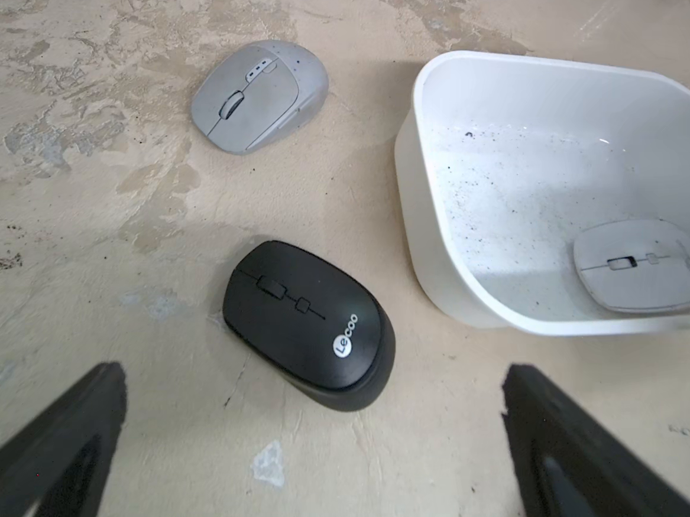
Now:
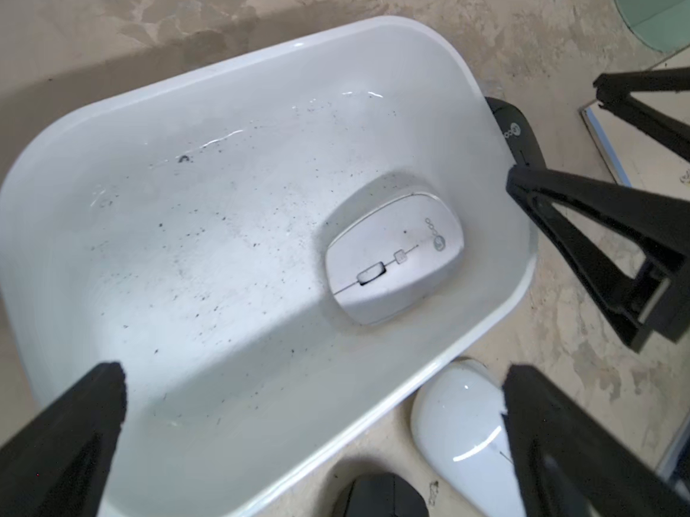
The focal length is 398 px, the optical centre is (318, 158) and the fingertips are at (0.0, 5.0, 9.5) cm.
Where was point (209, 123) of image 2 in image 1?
[494, 115]
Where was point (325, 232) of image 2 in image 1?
[569, 227]
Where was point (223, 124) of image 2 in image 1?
[501, 119]
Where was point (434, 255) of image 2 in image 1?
[686, 272]
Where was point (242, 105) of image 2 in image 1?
[519, 108]
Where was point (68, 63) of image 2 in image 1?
[404, 57]
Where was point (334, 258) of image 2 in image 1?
[583, 242]
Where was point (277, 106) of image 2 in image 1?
[540, 124]
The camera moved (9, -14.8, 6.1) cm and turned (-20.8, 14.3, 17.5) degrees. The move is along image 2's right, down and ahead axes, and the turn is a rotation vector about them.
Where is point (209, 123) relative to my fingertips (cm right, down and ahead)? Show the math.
Same point in image 1: (494, 115)
Lens distortion: small
Corrected for the turn = (494, 115) rotated by (20.8, -14.3, -17.5) degrees = (356, -75)
Parallax in y = -75 - 123 = -198 px
Pixels from centre = -75 - 158 = -233 px
Depth = (focal length * move down - pixels from centre * move ahead) / parallax = (398 * (-14.8) - (-233) * 6.1) / (-198) = (-5890.4 - (-1421.3)) / (-198) = -4469.1 / (-198) = 22.6 cm
Right of the camera = (x - centre x) * depth / focal length = (209 - 318) * 22.6 / 398 = -6.2 cm
Down from the camera = (y - centre y) * depth / focal length = (123 - 158) * 22.6 / 398 = -2.0 cm
From the fingertips = (right, down, depth) - fingertips = (-6.2, -2.0, 22.6) - (0.0, 5.0, 9.5) = (-6.2, -7.0, 13.1) cm
Would closing now pinch that exact spot? no
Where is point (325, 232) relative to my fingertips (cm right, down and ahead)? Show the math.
Same point in image 1: (569, 227)
Lens distortion: small
Corrected for the turn = (569, 227) rotated by (20.8, -14.3, -17.5) degrees = (440, 24)
Parallax in y = 24 - 232 = -208 px
Pixels from centre = 24 - 158 = -134 px
Depth = (focal length * move down - pixels from centre * move ahead) / parallax = (398 * (-14.8) - (-134) * 6.1) / (-208) = (-5890.4 - (-817.4)) / (-208) = -5073 / (-208) = 24.4 cm
Right of the camera ~ 0.4 cm
Down from the camera ~ 4.3 cm
From the fingertips = (right, down, depth) - fingertips = (0.4, 4.3, 24.4) - (0.0, 5.0, 9.5) = (0.4, -0.7, 14.9) cm
Would closing now pinch that exact spot? no
